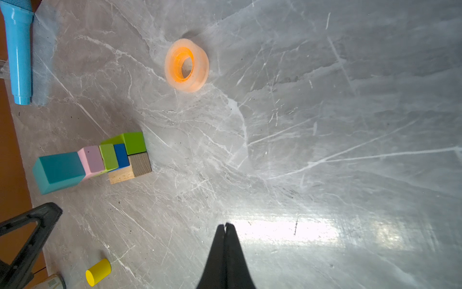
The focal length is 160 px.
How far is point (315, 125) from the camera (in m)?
0.146
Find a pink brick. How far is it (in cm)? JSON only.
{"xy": [89, 154], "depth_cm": 18.4}
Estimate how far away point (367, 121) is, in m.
0.130
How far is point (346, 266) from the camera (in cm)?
14.6
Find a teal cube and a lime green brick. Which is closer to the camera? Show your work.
Teal cube: pixel (58, 171), depth ≈ 16.7 cm
Lime green brick: pixel (106, 148), depth ≈ 20.0 cm
Compare the depths: 16.7 < 20.0
Closer to the camera: teal cube
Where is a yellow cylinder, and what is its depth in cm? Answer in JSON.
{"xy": [95, 274], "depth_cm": 30.9}
